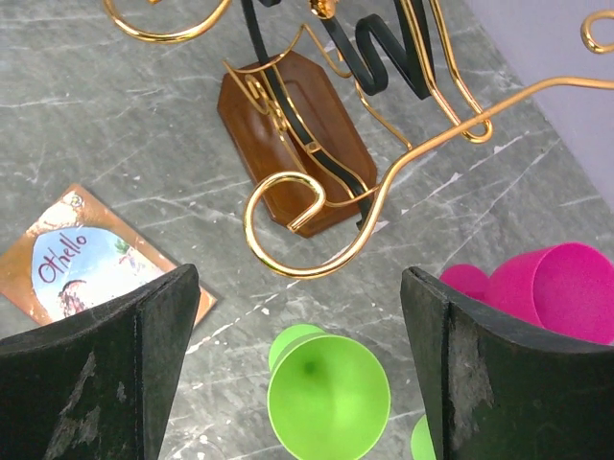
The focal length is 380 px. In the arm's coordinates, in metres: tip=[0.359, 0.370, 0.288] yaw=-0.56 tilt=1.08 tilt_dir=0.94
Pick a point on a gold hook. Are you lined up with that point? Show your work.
Gold hook: at (596, 47)
Spot straight below the gripper: (280, 288)
Gap right in the image ≈ 0.159 m
Gap up in the image ≈ 0.122 m
Image right, in the arm's axes = (cos(yaw), sin(yaw)) = (cos(-0.56), sin(-0.56)) = (0.847, -0.531)
Image up, in the arm's axes = (-sin(yaw), cos(yaw)) = (0.531, 0.847)
Move = gap right × image right + gap up × image up = 0.159 × (0.847, -0.531) + 0.122 × (0.531, 0.847) = (0.199, 0.019) m
Goal = tip + move = (0.359, 0.370) + (0.199, 0.019) = (0.558, 0.389) m
Length of the move = √(0.199² + 0.019²) = 0.200 m
Lined up (within 0.02 m)? 0.200 ≥ 0.02, so no
